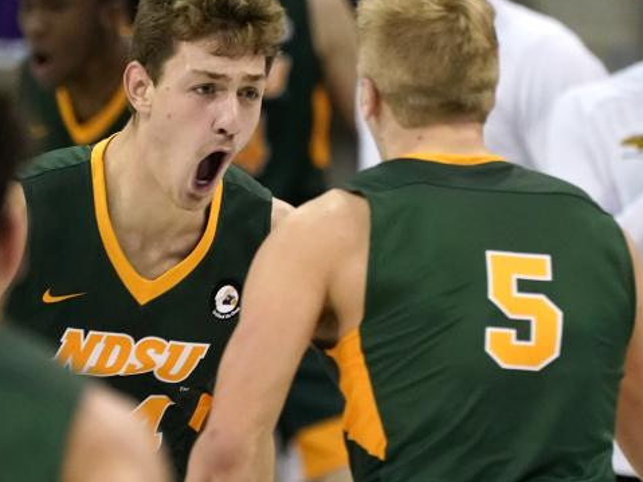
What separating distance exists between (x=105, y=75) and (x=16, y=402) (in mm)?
8168

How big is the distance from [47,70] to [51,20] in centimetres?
15

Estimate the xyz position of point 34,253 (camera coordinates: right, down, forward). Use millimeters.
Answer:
(-508, 21, 7977)

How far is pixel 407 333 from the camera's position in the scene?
6901 mm

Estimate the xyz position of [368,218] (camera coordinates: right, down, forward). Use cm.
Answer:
(7, -4, 698)

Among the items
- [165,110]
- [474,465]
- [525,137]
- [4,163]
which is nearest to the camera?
[4,163]

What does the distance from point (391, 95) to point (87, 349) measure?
0.97 meters

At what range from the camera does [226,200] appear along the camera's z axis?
821cm

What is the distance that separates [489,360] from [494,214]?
0.92 feet

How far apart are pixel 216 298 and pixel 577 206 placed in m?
1.13

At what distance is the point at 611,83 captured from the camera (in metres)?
11.2

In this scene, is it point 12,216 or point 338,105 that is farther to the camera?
point 338,105

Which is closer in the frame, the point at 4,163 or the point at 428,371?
the point at 4,163

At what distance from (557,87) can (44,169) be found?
414 centimetres

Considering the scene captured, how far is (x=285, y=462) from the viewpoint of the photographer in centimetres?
1587

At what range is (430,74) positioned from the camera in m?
7.17

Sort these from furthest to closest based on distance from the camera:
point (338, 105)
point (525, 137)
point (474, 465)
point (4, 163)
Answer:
point (338, 105) → point (525, 137) → point (474, 465) → point (4, 163)

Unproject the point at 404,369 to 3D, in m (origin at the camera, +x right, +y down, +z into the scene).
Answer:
(0.13, 0.20, 6.91)

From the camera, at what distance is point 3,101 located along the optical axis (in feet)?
16.0

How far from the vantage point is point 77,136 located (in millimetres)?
12680

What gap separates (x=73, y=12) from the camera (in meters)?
12.8

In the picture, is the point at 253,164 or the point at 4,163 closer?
the point at 4,163

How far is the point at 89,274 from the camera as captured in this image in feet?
26.2
